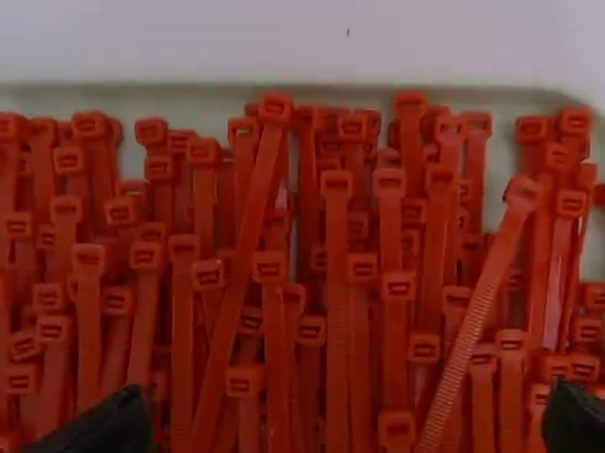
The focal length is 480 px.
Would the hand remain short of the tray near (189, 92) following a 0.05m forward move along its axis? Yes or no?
yes
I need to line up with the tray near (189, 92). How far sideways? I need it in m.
0.050m to the left
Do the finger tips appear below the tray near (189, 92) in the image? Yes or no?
yes
